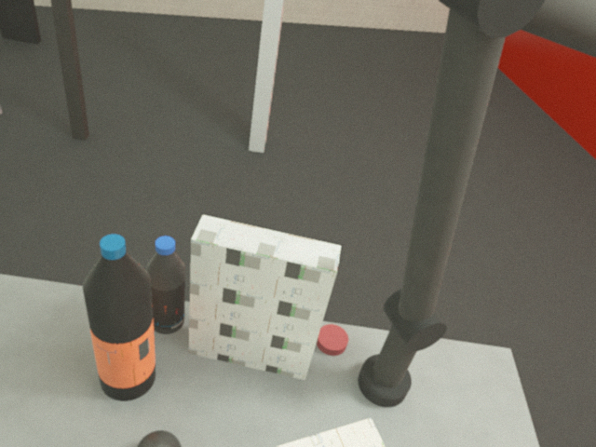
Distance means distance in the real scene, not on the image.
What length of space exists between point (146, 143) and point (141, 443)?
2070 mm

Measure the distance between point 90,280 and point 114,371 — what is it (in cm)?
17.1

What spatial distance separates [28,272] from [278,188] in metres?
1.128

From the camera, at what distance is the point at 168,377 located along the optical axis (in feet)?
2.843

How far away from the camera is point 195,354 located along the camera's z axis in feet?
2.967

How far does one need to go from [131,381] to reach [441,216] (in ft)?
1.726

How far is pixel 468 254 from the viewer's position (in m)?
2.340

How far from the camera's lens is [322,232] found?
2302 mm

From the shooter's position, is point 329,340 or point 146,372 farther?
point 329,340

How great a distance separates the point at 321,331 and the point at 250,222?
53.46 inches

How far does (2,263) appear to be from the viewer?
6.256ft

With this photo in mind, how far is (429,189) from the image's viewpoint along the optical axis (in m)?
0.577

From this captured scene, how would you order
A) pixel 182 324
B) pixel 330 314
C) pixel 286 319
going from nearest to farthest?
pixel 286 319, pixel 182 324, pixel 330 314

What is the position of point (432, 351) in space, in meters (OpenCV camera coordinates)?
(0.257, 0.245, 0.990)

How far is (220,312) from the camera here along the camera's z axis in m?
0.818

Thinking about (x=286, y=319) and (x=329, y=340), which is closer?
(x=286, y=319)

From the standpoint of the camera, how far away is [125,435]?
0.785m

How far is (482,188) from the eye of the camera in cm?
275.6

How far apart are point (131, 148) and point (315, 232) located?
101.4 cm

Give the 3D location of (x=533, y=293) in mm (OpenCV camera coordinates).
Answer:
(1005, 300, 2215)

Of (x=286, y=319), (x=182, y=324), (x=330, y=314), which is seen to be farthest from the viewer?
(x=330, y=314)

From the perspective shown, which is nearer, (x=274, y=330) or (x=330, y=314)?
(x=274, y=330)

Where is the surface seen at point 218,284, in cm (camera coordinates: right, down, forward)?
(-11.9, 9.1, 77.6)
